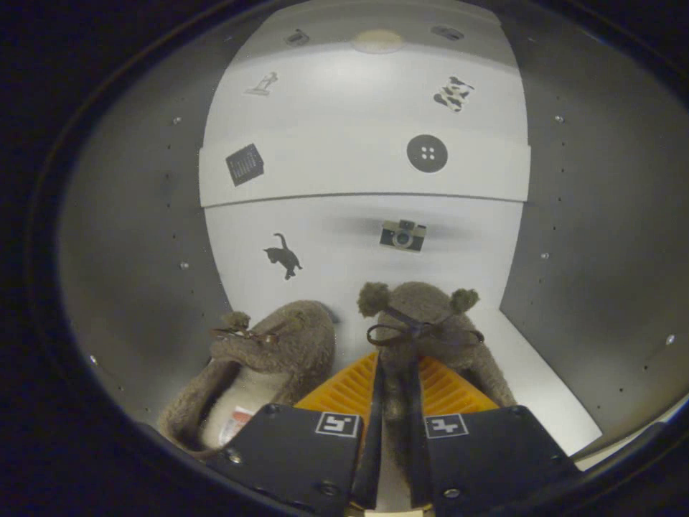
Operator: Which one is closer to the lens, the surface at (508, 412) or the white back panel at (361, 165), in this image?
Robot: the surface at (508, 412)
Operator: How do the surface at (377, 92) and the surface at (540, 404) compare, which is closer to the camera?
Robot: the surface at (540, 404)
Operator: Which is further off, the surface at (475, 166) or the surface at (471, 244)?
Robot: the surface at (471, 244)
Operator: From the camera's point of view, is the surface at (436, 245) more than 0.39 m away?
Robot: no
